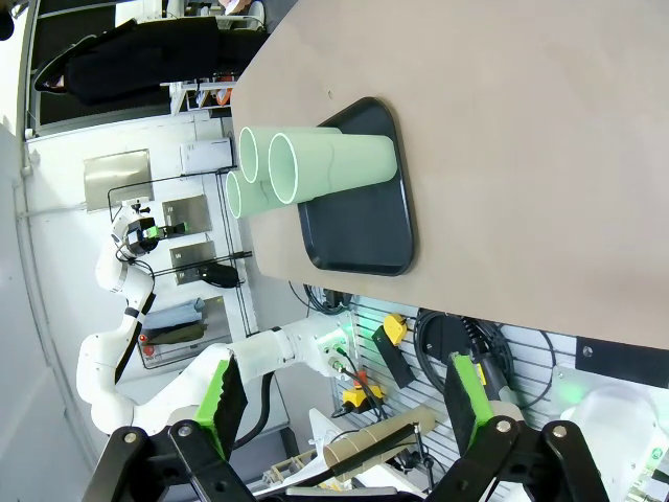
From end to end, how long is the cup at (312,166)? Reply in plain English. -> The span of the cup at (312,166) along its longest direction is 0.171 m.
